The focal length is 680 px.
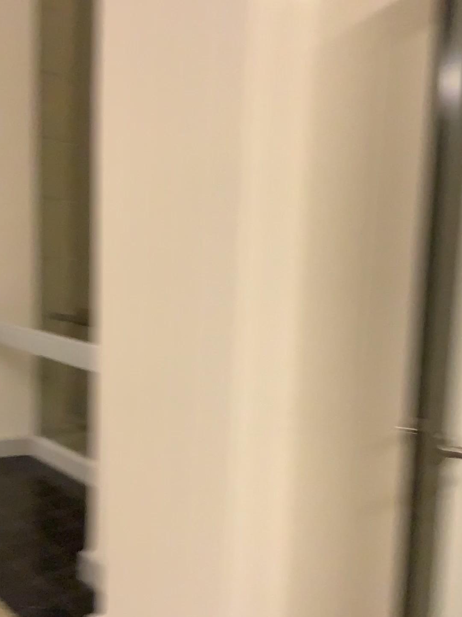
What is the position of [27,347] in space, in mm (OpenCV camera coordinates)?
(-1080, 207, 3624)

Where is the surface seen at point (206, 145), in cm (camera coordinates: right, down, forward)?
(-7, -44, 189)

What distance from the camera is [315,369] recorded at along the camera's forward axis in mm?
1935

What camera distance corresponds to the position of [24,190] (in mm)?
4420

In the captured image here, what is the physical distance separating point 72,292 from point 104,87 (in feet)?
8.35

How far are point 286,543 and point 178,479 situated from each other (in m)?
0.37

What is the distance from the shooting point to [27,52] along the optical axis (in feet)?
14.2

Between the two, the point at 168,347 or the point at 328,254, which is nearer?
the point at 328,254

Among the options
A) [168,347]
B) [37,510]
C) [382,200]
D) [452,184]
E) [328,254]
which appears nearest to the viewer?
[452,184]

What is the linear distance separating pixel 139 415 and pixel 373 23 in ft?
4.29

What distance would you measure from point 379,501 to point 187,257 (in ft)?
2.79

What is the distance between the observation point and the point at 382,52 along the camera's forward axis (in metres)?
1.73

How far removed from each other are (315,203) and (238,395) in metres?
0.57

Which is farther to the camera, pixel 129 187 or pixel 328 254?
pixel 129 187

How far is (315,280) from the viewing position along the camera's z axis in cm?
192

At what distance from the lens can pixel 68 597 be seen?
2.70 metres

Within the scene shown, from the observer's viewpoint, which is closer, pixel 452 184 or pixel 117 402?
pixel 452 184

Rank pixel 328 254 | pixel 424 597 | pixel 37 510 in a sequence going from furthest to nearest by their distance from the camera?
pixel 37 510 > pixel 328 254 > pixel 424 597

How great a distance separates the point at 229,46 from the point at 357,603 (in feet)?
4.99

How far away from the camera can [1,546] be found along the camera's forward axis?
3.15m

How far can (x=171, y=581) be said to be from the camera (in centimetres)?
209

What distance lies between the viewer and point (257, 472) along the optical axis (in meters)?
1.90

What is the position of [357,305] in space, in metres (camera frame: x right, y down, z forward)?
(0.33, -0.01, 1.82)
